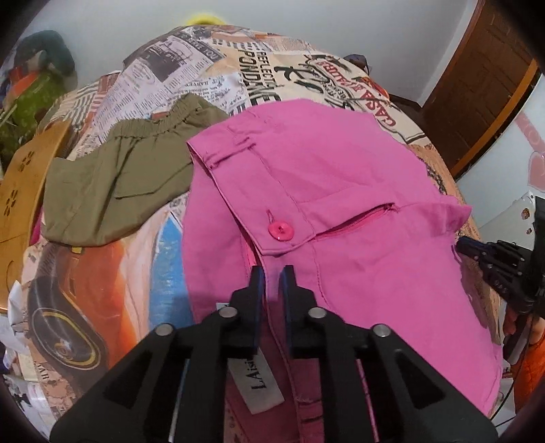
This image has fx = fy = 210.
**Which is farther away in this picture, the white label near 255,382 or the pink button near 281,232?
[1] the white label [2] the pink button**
[2]

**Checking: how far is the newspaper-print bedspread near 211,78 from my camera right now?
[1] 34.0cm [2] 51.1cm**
[1]

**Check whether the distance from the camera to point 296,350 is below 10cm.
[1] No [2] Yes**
[2]

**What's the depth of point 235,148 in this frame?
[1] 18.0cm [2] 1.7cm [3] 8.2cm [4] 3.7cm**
[1]

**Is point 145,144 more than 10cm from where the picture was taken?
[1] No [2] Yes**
[2]

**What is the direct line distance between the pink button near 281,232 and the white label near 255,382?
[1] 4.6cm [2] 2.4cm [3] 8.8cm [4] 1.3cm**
[3]

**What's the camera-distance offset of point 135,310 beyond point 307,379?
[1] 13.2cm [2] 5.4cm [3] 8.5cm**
[2]

